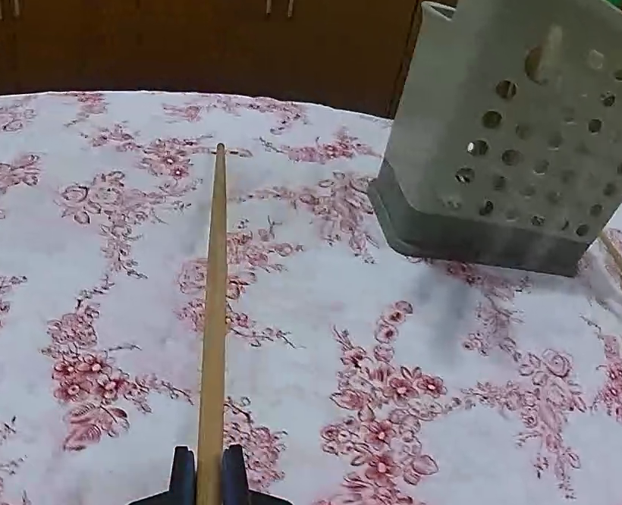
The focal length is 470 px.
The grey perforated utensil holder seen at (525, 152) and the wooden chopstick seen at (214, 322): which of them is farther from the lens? The grey perforated utensil holder.
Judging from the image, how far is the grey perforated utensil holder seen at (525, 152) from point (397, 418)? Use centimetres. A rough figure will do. About 13cm.
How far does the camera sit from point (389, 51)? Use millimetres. About 1302mm.
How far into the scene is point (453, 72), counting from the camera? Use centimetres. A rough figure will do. About 17cm.
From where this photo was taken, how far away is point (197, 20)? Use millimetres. About 1171mm.
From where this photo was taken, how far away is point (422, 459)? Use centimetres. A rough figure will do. About 14cm.
